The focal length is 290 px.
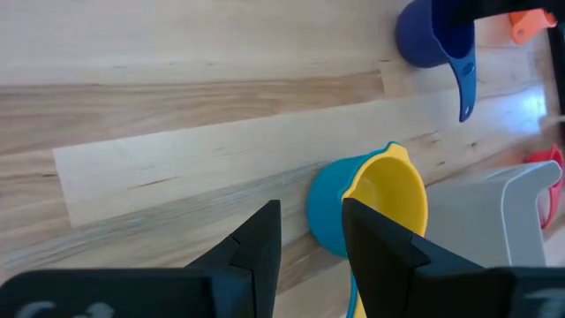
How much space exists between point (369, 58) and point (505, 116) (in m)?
0.282

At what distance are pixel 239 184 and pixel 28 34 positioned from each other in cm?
14.1

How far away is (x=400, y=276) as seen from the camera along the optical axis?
6.3cm

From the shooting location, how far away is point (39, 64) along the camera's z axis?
149mm

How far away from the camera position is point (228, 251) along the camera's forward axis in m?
0.066

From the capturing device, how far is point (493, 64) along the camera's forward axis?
1.333 ft

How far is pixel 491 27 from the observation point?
0.409m

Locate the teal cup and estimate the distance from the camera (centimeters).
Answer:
(326, 216), 20.5 centimeters

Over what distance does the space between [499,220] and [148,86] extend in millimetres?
284

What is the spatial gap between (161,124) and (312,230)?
13.5 cm

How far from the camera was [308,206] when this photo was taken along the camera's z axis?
22.6 centimetres

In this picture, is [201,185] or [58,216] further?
[201,185]

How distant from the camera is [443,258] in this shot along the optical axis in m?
0.061

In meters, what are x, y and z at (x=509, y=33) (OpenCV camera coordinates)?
(0.349, -0.199, 0.439)

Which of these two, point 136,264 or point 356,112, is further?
point 356,112

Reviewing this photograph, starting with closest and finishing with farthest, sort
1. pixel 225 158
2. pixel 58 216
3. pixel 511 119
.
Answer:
pixel 58 216, pixel 225 158, pixel 511 119

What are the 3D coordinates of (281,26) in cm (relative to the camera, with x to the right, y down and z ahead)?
(-0.3, -10.7, 22.7)

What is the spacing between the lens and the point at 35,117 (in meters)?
0.147
